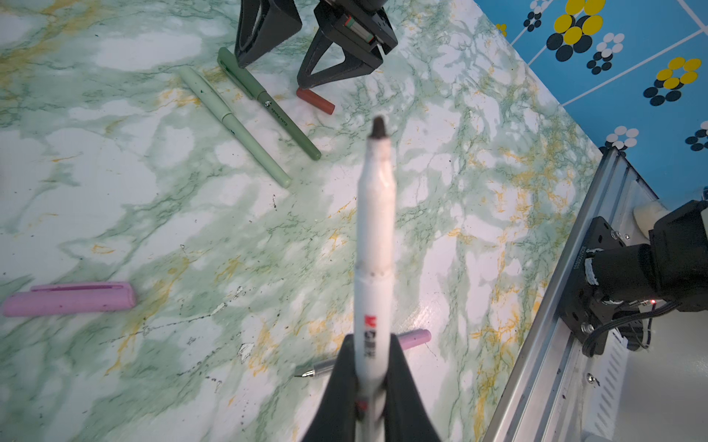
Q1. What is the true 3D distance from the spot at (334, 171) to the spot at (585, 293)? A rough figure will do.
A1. 14 in.

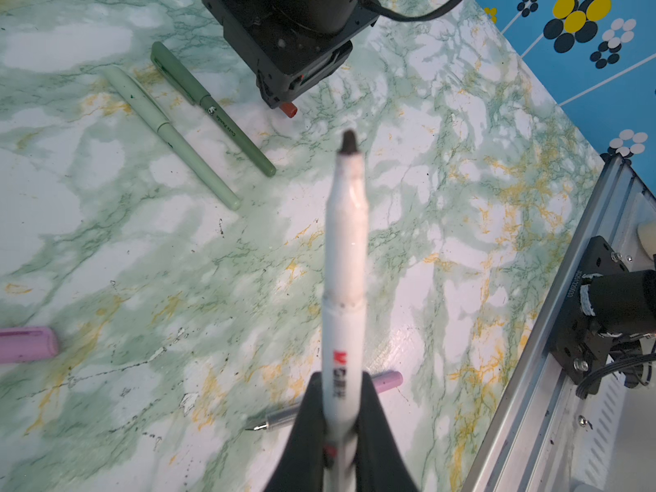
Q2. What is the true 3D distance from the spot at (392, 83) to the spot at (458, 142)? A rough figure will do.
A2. 4 in.

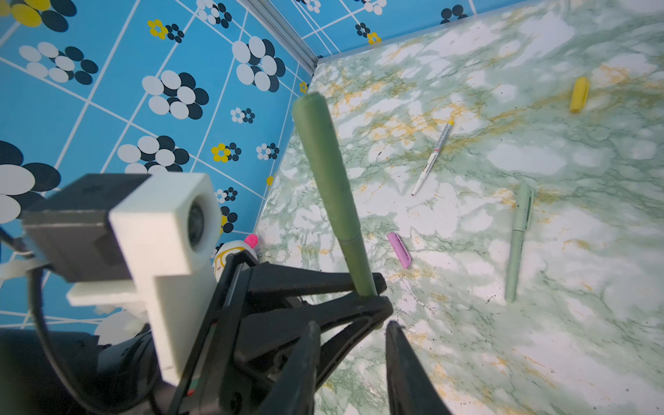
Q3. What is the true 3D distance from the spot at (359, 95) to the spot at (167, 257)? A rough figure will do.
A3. 21 in.

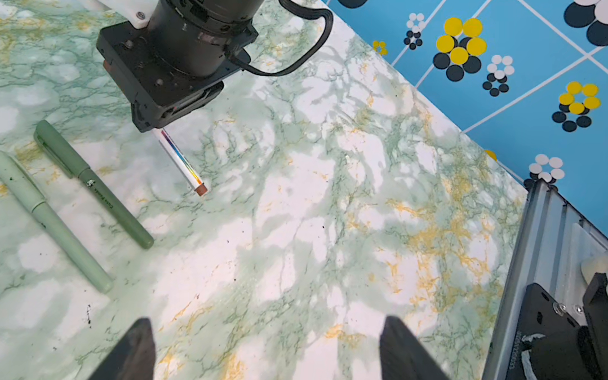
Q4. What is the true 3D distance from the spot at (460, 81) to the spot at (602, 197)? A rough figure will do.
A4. 10 in.

